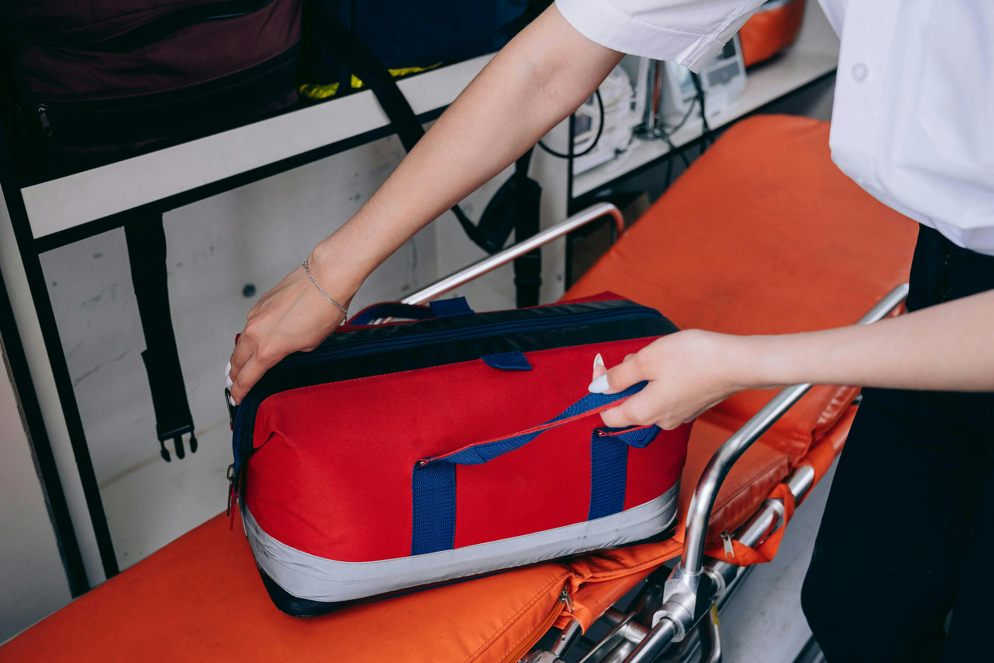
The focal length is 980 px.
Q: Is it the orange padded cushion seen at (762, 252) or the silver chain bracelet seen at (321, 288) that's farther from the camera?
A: orange padded cushion
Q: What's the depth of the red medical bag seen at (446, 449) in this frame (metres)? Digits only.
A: 0.841
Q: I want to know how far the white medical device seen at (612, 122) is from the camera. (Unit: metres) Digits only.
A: 1.538
